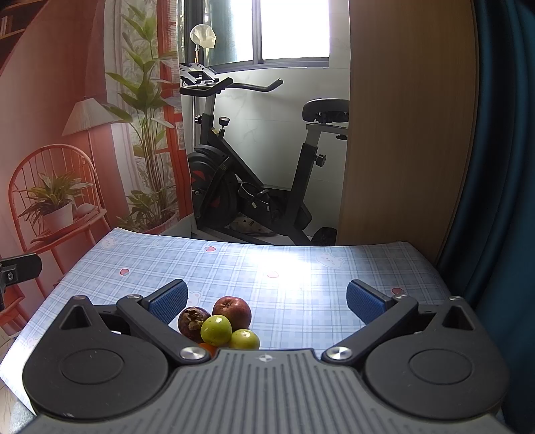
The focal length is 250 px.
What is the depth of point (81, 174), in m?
0.76
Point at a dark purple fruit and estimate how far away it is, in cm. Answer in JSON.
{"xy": [192, 318], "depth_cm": 34.1}
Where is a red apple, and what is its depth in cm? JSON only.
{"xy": [234, 308], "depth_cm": 36.1}
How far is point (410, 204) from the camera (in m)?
0.55
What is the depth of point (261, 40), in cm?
112.7
